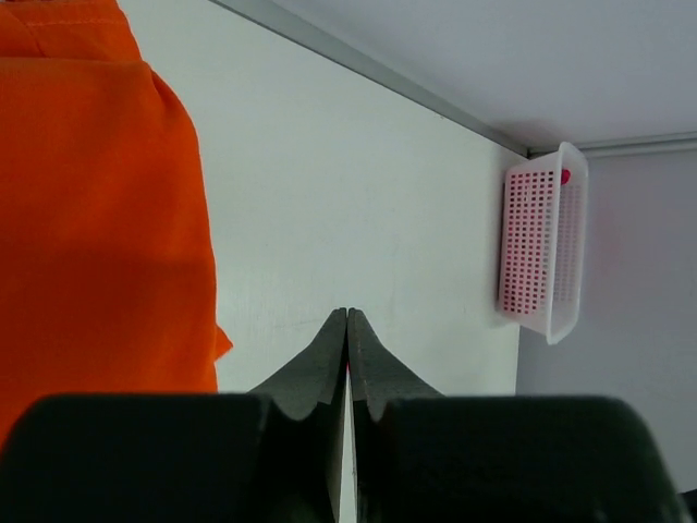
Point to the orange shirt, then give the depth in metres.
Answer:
(98,218), 0.159 metres

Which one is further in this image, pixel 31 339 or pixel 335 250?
pixel 335 250

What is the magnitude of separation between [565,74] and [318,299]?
0.402 m

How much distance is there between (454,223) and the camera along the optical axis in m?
0.639

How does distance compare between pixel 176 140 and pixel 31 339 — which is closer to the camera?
pixel 31 339

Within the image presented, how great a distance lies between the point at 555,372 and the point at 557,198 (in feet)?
1.472

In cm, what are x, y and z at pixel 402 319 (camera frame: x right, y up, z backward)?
(8.3, -6.4, -54.0)

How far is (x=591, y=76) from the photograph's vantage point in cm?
49.8

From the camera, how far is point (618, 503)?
2.8 cm

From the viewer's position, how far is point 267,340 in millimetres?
363

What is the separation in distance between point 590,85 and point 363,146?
0.327 metres

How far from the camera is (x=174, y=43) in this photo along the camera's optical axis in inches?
11.09

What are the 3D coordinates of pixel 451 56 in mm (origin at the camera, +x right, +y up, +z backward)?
(128, 234, -463)

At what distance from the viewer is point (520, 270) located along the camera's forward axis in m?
0.754

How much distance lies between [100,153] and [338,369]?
5.02 inches

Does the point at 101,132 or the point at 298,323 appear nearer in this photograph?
the point at 101,132

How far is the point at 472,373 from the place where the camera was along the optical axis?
2.437 ft

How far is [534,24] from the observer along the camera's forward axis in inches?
15.04
